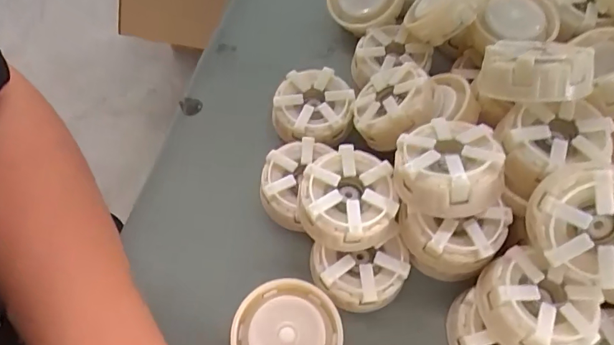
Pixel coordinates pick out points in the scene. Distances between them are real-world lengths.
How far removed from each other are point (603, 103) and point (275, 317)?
0.235m

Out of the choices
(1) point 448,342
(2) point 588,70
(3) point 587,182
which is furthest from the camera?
(1) point 448,342

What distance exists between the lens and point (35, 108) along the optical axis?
304mm

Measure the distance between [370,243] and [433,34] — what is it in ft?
0.582

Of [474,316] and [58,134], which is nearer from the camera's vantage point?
[474,316]

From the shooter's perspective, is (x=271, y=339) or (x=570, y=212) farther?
(x=271, y=339)

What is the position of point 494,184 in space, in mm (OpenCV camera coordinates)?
(104, 6, 257)

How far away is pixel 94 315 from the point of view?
0.794ft

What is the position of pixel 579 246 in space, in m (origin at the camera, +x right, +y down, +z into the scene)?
(0.140, 0.038, 0.237)

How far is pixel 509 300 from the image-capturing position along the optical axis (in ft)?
0.828

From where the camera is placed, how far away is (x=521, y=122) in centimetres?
27.5

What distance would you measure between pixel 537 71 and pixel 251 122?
295 millimetres

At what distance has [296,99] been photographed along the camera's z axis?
1.118 feet

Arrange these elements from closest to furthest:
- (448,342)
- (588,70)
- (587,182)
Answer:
(587,182) < (588,70) < (448,342)

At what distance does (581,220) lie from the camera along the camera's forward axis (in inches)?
9.26

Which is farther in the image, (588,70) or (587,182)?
(588,70)

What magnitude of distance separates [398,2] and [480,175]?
17.7cm

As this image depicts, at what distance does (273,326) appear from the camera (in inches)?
10.67

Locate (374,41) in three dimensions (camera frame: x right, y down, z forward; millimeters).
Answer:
(53, -103, 362)

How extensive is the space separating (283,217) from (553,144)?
17.3 centimetres

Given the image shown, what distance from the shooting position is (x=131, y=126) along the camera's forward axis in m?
1.145

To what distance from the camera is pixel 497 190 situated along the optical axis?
26.2 cm

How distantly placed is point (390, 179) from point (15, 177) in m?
0.226
